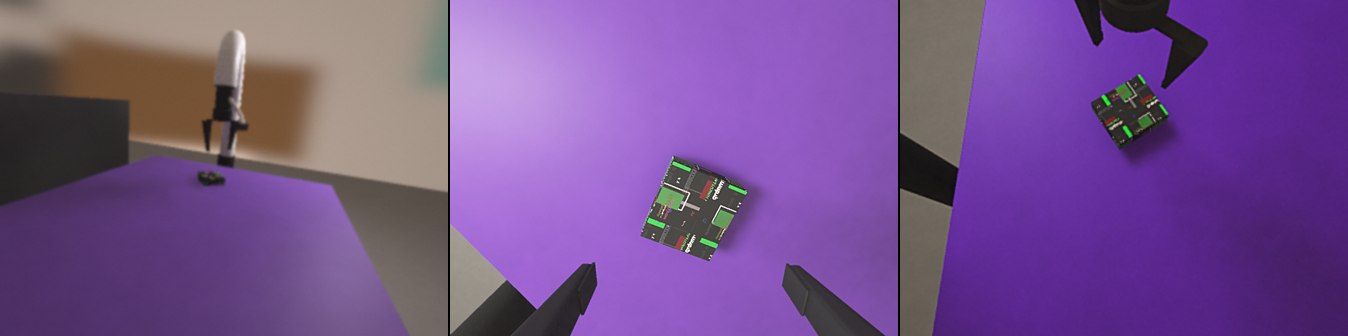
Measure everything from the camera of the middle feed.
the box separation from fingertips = 92 mm.
